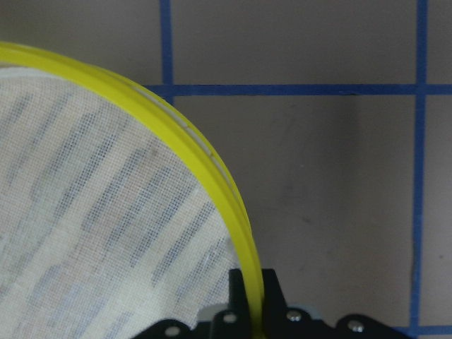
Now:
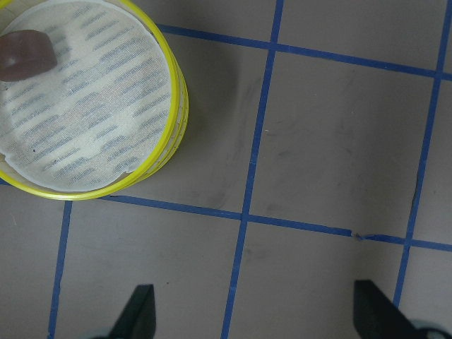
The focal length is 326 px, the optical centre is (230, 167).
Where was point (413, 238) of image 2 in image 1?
[421, 324]
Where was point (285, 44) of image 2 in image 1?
[185, 83]
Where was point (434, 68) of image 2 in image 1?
[413, 81]
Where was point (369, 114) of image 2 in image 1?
[326, 163]
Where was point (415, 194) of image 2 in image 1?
[413, 265]
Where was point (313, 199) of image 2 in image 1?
hidden
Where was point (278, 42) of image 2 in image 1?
[174, 82]
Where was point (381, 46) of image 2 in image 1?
[328, 61]
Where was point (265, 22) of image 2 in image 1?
[151, 58]
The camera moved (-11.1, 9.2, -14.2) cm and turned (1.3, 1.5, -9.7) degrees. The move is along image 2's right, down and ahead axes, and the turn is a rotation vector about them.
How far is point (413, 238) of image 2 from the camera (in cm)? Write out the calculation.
In image 1: (421, 324)
Lens distortion: small
With the camera's turn undone = (421, 324) rotated by (-1.3, -1.5, 9.7) degrees = (382, 360)
Parallax in y = 360 - 238 = 122 px
Pixels from centre = 360 - 167 = 193 px
Depth = (focal length × move down - pixels from centre × move ahead) / parallax = (326 × 9.2 - 193 × (-14.2)) / 122 = (2999.2 - (-2740.6)) / 122 = 5739.8 / 122 = 47.0 cm
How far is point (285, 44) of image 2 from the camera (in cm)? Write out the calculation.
In image 1: (185, 83)
Lens distortion: small
With the camera's turn undone = (185, 83) rotated by (-1.3, -1.5, 9.7) degrees = (191, 83)
Parallax in x = 191 - 285 = -94 px
Pixels from centre = 191 - 230 = -39 px
Depth = (focal length × move right - pixels from centre × move ahead) / parallax = (326 × (-11.1) - (-39) × (-14.2)) / (-94) = (-3618.6 - 553.8) / (-94) = -4172.4 / (-94) = 44.4 cm
